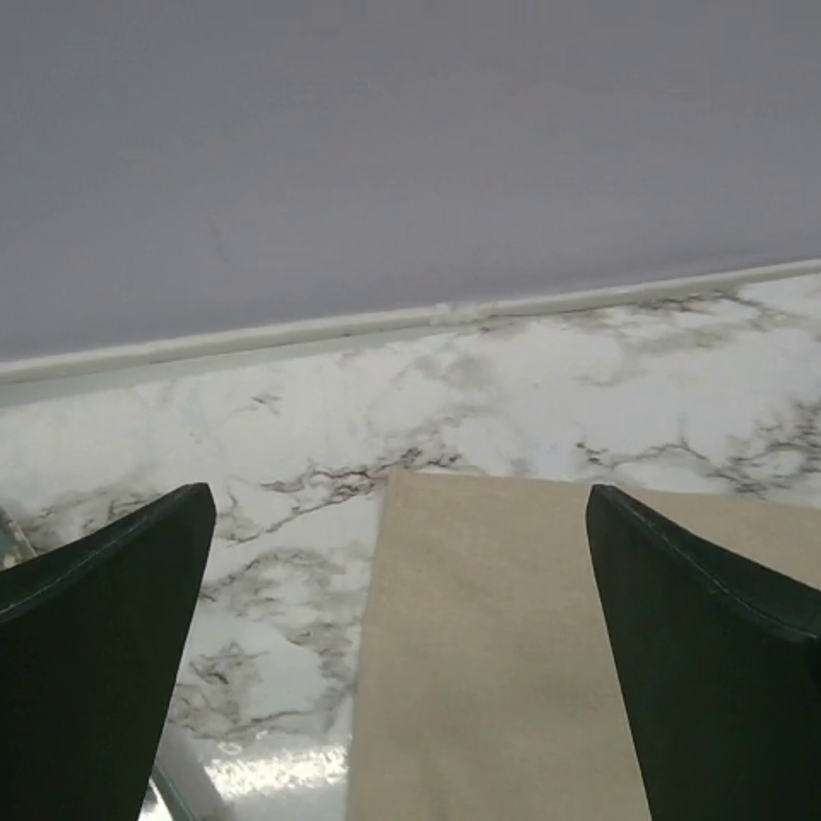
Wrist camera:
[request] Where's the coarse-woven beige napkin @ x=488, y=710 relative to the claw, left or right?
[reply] right
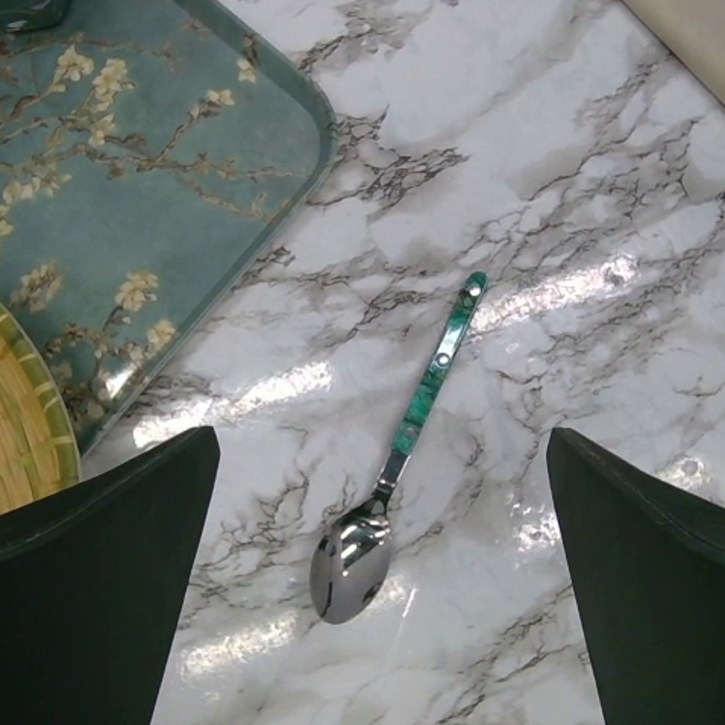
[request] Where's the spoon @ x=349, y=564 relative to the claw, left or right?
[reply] left
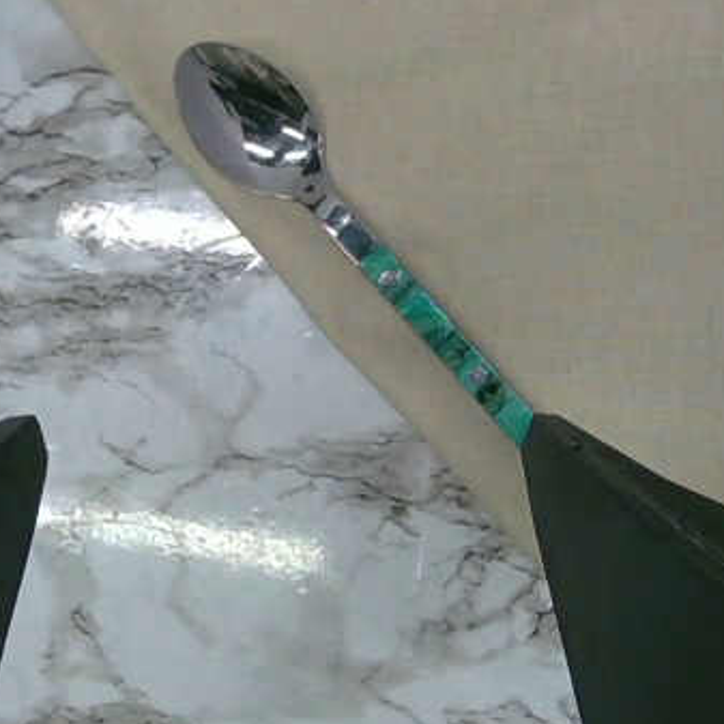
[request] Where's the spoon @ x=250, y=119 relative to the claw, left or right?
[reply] left
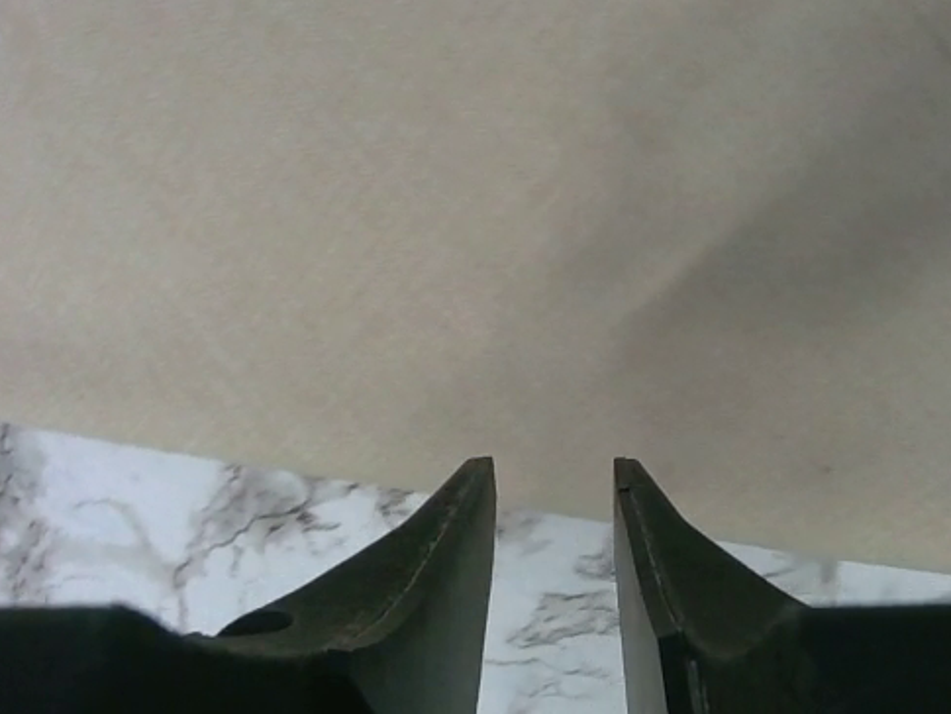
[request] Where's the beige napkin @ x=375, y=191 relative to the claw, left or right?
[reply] left
